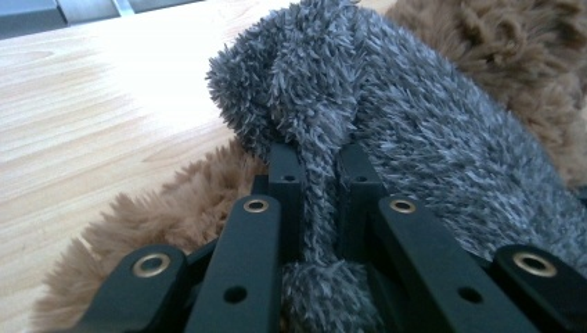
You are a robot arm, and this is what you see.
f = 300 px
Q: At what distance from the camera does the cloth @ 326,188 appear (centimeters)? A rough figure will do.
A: about 9 centimeters
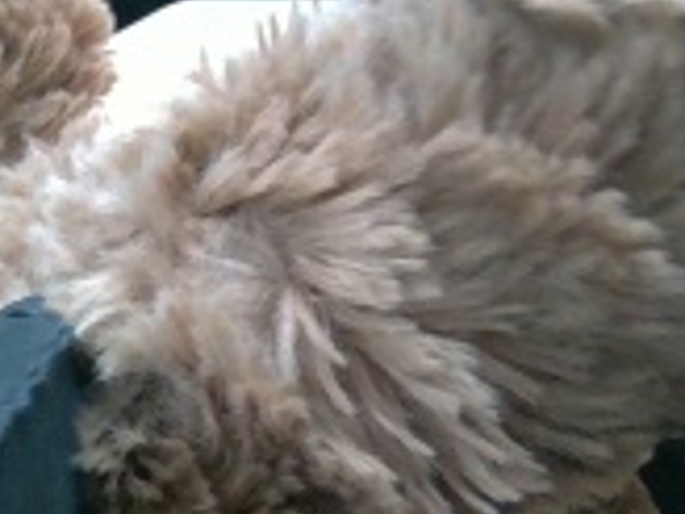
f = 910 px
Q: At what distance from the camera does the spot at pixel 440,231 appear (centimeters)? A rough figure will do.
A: about 8 centimeters
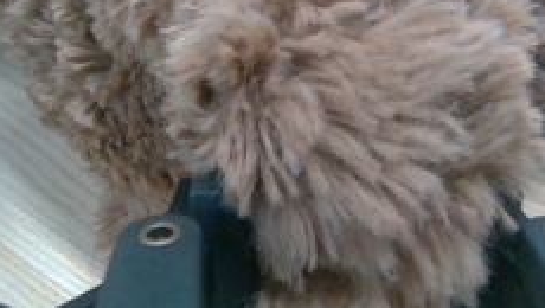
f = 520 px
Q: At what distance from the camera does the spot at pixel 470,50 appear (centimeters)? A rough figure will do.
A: about 7 centimeters
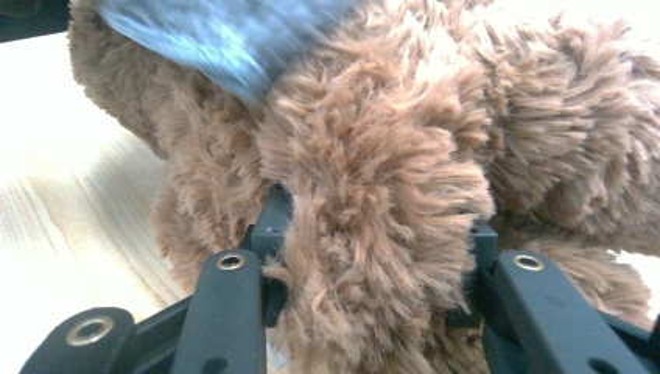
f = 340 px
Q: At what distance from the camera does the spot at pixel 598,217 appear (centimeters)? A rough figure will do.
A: about 8 centimeters
